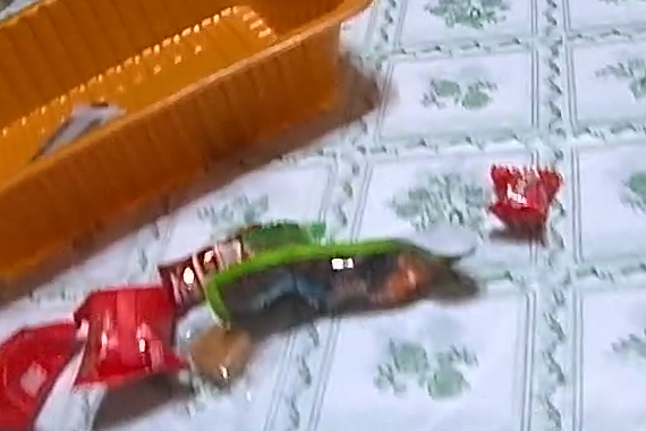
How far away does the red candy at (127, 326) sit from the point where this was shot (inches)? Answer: Maybe 13.8 in.
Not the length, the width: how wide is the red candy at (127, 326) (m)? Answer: The red candy at (127, 326): about 0.038 m.
